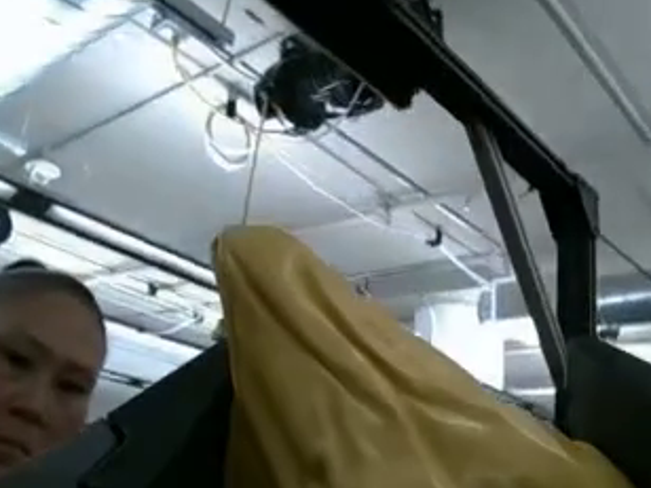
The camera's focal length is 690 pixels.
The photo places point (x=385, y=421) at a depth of 0.080 metres.
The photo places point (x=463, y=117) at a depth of 0.559 metres.
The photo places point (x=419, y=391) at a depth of 0.083 metres.
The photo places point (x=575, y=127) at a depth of 1.902 metres.
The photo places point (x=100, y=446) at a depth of 0.069 metres.
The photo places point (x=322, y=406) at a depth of 0.081 metres.
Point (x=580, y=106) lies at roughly 1.817 metres from the camera.
